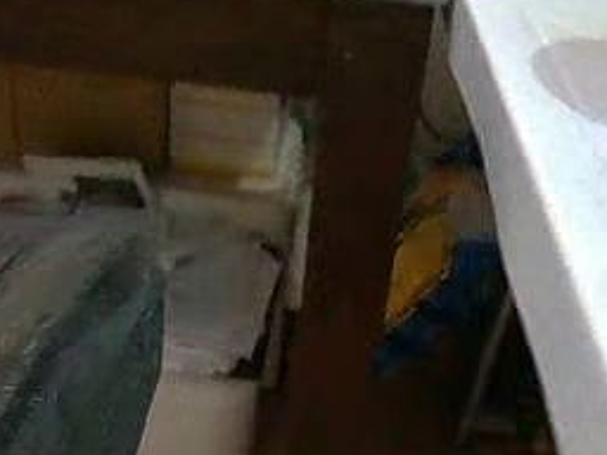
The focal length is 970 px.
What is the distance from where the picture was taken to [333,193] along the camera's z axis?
2.071ft

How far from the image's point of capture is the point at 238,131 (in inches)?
43.78

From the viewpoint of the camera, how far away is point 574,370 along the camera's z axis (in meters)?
0.26

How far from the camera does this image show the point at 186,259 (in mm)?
1013

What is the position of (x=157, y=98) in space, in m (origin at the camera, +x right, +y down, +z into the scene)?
(-0.157, -0.142, 1.082)

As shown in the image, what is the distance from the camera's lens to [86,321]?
8.2 centimetres

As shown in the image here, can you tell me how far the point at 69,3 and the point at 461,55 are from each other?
0.734ft

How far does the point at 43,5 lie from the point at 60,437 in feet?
1.71

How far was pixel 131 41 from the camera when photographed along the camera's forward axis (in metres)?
0.57

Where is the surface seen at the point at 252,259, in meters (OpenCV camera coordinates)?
(-0.051, 0.033, 1.029)

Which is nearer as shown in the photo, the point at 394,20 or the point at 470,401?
the point at 394,20

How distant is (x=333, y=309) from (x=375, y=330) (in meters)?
0.04

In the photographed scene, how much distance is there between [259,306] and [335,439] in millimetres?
241

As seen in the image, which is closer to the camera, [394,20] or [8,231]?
[394,20]

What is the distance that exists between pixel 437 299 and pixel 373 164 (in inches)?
16.87

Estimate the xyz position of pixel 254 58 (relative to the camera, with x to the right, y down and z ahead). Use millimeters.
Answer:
(-27, -101, 578)

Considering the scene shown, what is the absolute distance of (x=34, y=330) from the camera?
3.06 inches

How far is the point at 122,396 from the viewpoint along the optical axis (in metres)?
0.09

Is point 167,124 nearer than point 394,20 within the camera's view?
No

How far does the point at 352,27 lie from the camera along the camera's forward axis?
1.839 feet

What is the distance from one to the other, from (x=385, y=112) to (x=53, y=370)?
52.9 cm
